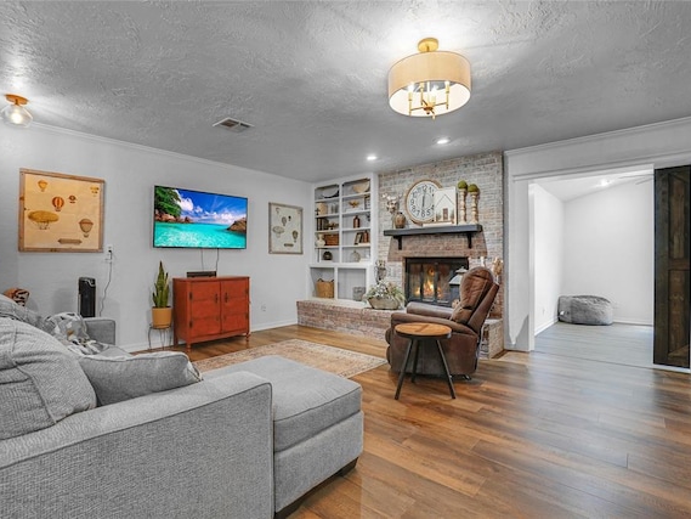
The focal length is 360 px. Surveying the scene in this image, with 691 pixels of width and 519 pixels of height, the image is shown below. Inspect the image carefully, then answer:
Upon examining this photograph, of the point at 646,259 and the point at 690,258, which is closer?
the point at 690,258

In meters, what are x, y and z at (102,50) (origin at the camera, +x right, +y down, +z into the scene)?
(-1.50, -1.29, 2.26)

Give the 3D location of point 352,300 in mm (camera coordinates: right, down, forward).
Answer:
(126, 670, 5807)

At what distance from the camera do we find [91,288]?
355 centimetres

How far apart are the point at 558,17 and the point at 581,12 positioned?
11cm

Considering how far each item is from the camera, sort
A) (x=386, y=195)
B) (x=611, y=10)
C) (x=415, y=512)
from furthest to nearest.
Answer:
(x=386, y=195) > (x=611, y=10) > (x=415, y=512)

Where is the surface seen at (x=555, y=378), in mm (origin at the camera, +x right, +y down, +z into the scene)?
(1907, 1078, 3204)

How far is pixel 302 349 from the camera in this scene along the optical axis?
13.9 ft

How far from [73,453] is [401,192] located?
4.79 metres

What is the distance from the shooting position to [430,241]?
16.0 ft

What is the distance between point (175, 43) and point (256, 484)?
2.39 metres

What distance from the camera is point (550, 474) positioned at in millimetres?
1774

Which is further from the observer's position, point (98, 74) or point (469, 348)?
point (469, 348)

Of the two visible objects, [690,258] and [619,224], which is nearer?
[690,258]

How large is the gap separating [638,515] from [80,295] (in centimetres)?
439

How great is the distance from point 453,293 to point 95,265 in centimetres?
427

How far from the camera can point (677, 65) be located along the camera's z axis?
2328mm

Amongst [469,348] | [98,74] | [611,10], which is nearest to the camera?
[611,10]

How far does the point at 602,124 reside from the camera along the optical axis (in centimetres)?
339

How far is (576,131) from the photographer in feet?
11.8

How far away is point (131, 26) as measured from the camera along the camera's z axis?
2.03 metres

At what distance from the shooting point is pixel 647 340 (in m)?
4.66

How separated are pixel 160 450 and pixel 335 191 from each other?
5.34 meters
